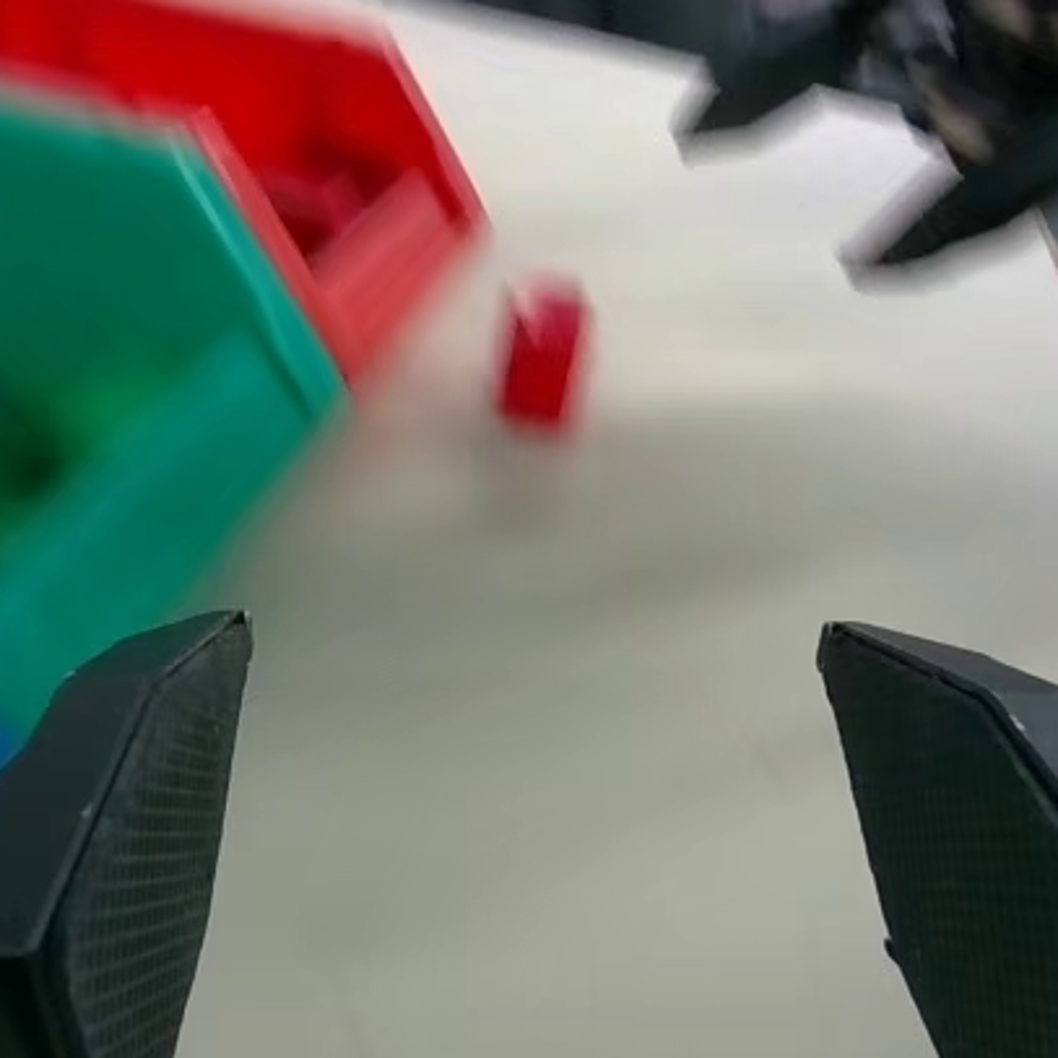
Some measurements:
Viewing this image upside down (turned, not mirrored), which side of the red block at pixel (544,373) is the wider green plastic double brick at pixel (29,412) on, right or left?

Right.

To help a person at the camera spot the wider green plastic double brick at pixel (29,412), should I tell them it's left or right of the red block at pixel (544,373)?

Left.

